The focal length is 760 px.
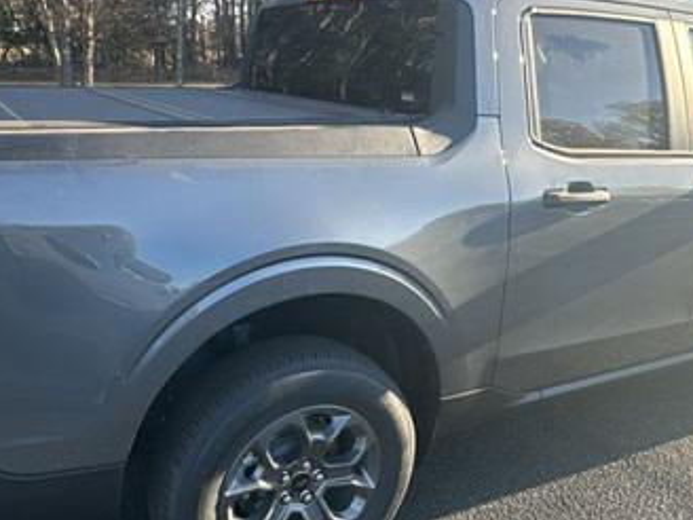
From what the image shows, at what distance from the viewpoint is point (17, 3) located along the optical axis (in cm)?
2358

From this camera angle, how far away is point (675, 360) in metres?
3.18

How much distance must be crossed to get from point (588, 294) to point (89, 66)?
1155cm

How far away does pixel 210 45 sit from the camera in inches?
986

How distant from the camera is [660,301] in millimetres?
2946

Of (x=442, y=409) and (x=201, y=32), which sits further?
(x=201, y=32)

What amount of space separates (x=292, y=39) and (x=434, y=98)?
113cm

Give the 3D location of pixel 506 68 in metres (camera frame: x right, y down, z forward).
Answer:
(0.51, -0.61, 2.47)

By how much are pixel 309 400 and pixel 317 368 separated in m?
0.09

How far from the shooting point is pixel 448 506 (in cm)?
282

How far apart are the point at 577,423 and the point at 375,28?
196 centimetres

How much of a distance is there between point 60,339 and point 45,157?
1.39 feet

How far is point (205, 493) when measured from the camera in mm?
2095

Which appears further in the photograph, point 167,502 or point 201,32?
point 201,32

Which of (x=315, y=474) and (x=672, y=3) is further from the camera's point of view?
(x=672, y=3)

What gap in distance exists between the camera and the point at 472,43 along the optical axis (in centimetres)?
243

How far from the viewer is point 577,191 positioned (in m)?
2.55

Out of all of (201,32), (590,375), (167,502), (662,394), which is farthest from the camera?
(201,32)

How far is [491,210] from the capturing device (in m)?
2.37

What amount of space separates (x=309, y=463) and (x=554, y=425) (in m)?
1.57

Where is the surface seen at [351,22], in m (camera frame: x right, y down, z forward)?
(0.02, -0.93, 3.04)

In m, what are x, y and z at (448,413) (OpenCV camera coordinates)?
(0.34, 0.52, 2.55)

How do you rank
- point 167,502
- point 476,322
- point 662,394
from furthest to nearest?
point 662,394 → point 476,322 → point 167,502
